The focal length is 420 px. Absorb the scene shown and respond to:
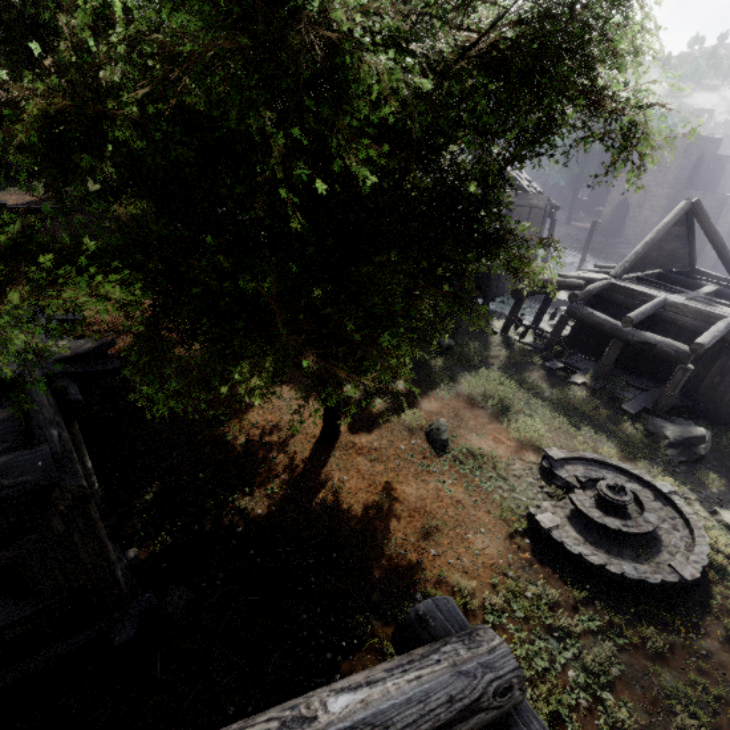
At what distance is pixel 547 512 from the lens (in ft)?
30.9

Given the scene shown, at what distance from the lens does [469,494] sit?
1027 centimetres

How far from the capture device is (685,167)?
39681 millimetres

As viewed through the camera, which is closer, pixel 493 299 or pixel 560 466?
pixel 560 466

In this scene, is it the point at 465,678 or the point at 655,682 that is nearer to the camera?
the point at 465,678

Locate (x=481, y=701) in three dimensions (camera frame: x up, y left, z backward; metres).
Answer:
(-1.60, -0.55, -1.91)

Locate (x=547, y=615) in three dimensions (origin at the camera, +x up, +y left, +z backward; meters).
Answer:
(-4.74, -3.46, -7.67)

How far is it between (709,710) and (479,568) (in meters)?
4.11

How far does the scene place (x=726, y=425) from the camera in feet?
47.6

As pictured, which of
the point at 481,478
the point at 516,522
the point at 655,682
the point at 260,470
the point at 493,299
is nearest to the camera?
the point at 655,682

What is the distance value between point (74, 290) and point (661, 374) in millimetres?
18547

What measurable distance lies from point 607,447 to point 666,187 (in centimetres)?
3999

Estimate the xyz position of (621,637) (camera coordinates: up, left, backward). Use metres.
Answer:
(-5.09, -4.79, -7.50)

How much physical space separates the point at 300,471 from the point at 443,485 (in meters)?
3.59

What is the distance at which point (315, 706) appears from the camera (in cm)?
166

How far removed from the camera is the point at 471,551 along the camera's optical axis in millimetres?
8791

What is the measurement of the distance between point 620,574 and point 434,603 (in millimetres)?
7726

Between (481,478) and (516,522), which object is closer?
(516,522)

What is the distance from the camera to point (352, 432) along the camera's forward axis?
39.2 feet

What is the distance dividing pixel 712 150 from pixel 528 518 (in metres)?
49.0

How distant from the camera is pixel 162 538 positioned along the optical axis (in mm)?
8063

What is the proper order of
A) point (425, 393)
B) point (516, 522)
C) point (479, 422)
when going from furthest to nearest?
1. point (425, 393)
2. point (479, 422)
3. point (516, 522)

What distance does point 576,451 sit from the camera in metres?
11.7
